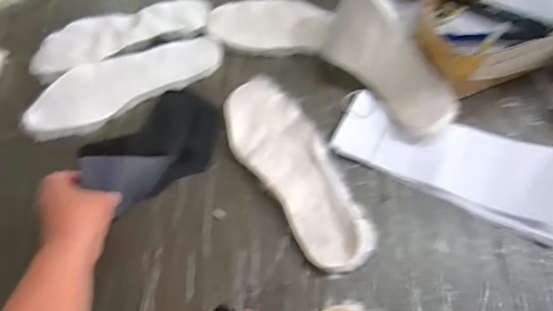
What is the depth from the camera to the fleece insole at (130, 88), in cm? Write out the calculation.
Opposite edges: (23, 129), (210, 39)
Physical size across the line of sight ≈ 29.0 cm
Size in pixels = √((210 - 23)² + (129 - 39)²) = 208 px
Focal length ≈ 430 px
Distance = focal length · physical size / size in pixels = 430 · 29.0 / 208 = 60.0 cm
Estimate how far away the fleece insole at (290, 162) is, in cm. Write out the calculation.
Opposite edges: (238, 86), (363, 264)
Physical size across the line of sight ≈ 26.1 cm
Size in pixels = √((363 - 238)² + (264 - 86)²) = 218 px
Distance = focal length · physical size / size in pixels = 430 · 26.1 / 218 = 51.5 cm
